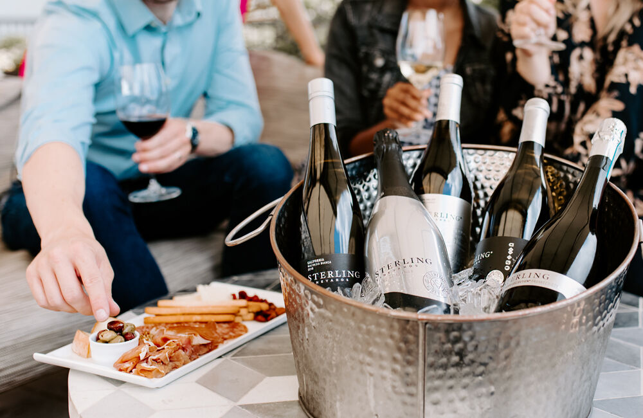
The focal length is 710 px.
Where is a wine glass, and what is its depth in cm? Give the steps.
Location: (144, 116)
Edge pixels: (137, 63), (154, 201)
Size in the image = sqrt((154 - 137)^2 + (201 - 63)^2) = 139 px
Actual size: about 23.3 cm
Distance = focal length * actual size / size in the image = 710 * 23.3 / 139 = 119.0 cm
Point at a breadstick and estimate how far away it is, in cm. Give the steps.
Location: (191, 310)
Edge pixels: (145, 310), (247, 308)
Size in the image = sqrt((247 - 145)^2 + (310 - 308)^2) = 102 px
Actual size: about 12.4 cm
Distance = focal length * actual size / size in the image = 710 * 12.4 / 102 = 86.3 cm
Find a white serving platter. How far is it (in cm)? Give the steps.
Location: (184, 370)
Edge pixels: (35, 360), (284, 314)
Size in the image = sqrt((284 - 35)^2 + (360 - 314)^2) = 253 px
Actual size: about 27.8 cm
Distance = focal length * actual size / size in the image = 710 * 27.8 / 253 = 78.0 cm
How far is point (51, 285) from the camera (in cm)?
78.0
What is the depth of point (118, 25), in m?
1.291
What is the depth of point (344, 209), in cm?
79.3
